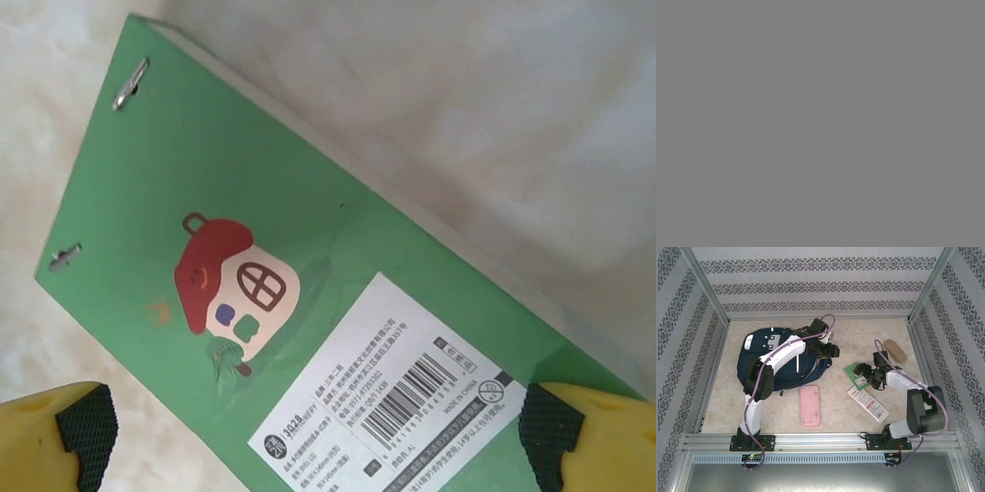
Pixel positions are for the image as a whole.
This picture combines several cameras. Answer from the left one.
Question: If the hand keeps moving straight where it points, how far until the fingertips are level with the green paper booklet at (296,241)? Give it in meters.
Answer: ~0.027 m

